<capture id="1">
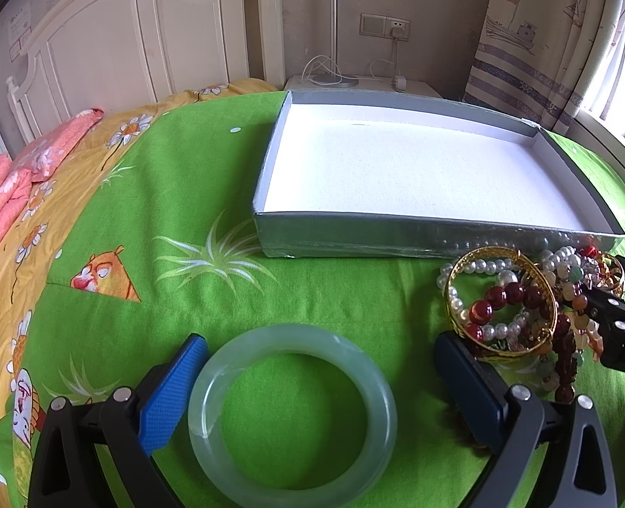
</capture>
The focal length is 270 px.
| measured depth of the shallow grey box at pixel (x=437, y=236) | 121 millimetres |
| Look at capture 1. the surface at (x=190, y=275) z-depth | 137 millimetres |
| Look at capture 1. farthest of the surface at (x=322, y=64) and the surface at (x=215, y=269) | the surface at (x=322, y=64) |
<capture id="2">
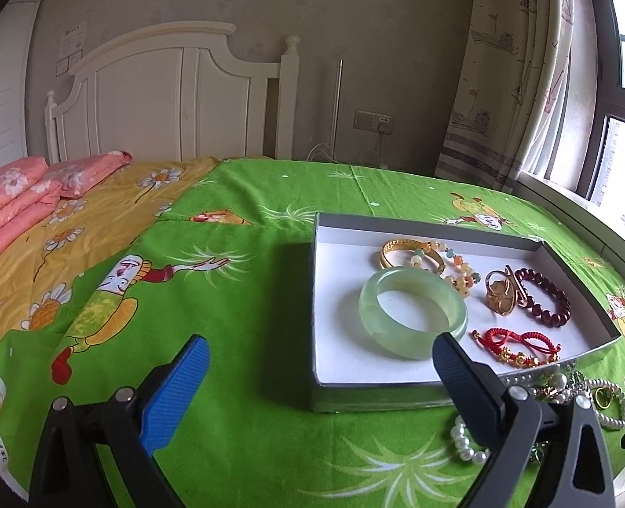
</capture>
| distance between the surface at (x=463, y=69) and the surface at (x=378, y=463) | 1187 millimetres |
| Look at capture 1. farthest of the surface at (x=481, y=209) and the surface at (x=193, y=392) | the surface at (x=481, y=209) |
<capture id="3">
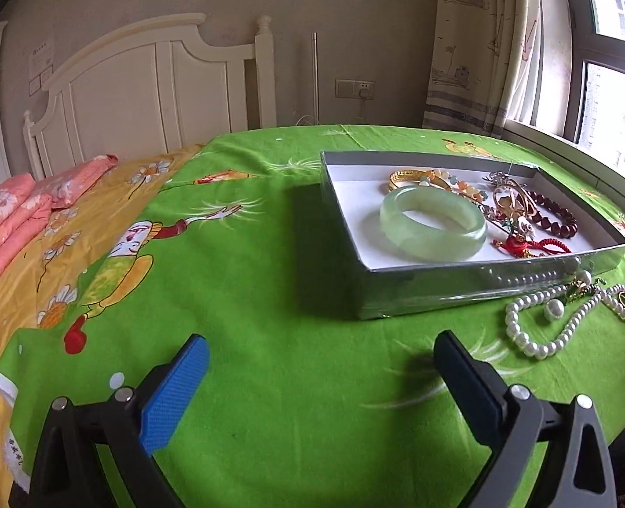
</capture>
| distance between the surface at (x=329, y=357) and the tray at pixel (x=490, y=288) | 92 millimetres |
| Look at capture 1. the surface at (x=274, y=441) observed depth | 88 millimetres |
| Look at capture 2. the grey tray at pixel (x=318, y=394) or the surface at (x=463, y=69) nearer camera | the grey tray at pixel (x=318, y=394) |
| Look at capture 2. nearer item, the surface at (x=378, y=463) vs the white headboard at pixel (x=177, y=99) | the surface at (x=378, y=463) |
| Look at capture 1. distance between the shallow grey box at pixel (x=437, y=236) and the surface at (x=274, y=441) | 117 millimetres |
